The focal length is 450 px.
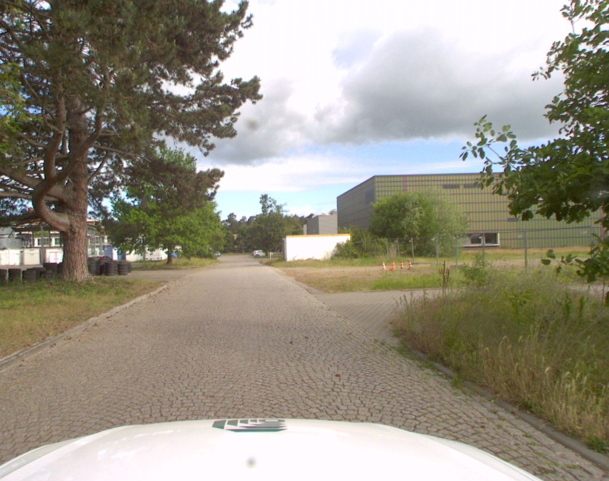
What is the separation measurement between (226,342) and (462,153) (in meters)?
4.45

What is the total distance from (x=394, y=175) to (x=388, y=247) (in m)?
18.0

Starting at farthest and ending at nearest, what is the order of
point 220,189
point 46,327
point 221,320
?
point 220,189 → point 221,320 → point 46,327

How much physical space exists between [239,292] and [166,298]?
280 cm

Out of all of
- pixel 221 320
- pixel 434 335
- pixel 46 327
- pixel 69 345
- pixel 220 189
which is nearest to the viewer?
pixel 434 335

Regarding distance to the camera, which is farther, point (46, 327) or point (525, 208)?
point (46, 327)

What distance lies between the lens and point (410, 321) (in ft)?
25.4

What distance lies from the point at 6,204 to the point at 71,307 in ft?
47.2

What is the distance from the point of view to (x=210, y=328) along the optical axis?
8579mm

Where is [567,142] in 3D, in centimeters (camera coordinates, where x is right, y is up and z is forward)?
(319, 118, 607)

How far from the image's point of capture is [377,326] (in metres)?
8.95

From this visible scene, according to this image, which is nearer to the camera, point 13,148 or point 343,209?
point 13,148

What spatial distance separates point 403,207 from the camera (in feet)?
142

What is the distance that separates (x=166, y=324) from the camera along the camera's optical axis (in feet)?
29.7

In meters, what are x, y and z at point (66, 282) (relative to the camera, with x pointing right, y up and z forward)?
(-9.20, -1.60, 15.97)

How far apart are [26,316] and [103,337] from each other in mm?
1551

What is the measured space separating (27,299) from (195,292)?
6.03 m

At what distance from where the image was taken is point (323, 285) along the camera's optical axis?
1866 cm

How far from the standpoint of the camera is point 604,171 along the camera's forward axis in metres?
5.30

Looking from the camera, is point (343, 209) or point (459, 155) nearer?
point (459, 155)

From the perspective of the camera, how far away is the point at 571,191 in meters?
5.92

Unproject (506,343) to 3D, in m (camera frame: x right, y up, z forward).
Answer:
(2.35, -1.22, 5.69)

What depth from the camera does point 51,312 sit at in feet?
30.7
